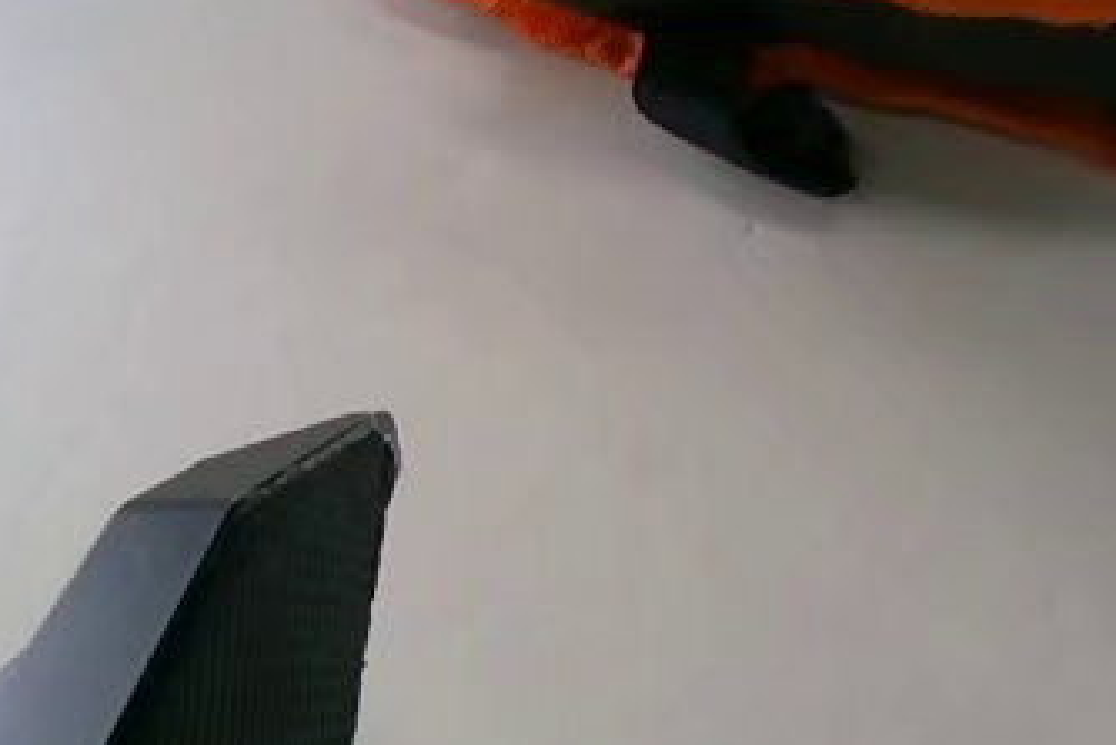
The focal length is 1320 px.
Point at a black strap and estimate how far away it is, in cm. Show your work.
Position in the image: (776, 135)
Endpoints: (642, 59), (848, 154)
Span in the image = √((848 − 642)² + (154 − 59)²) = 227 px
True span ≈ 3.8 cm
Depth = focal length × true span ÷ span in the image = 1320 × 3.8 ÷ 227 = 22.1 cm
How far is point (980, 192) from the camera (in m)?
0.21
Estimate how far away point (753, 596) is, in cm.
15.7
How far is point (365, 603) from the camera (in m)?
0.10
